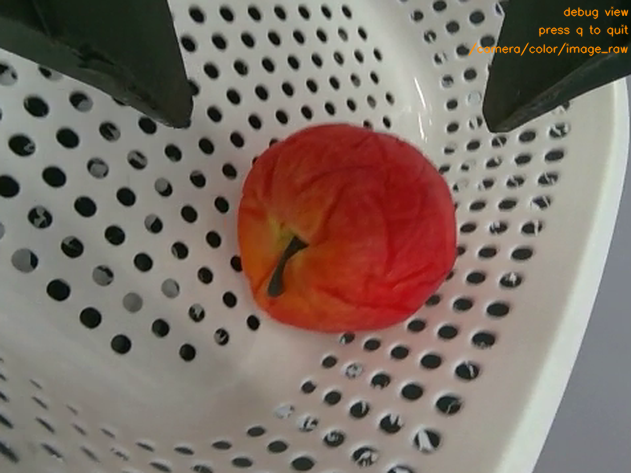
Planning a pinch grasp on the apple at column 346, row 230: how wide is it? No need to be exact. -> 7 cm
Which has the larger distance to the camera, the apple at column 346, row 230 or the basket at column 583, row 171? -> the basket
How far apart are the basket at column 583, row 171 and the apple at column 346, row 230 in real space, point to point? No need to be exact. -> 10 cm
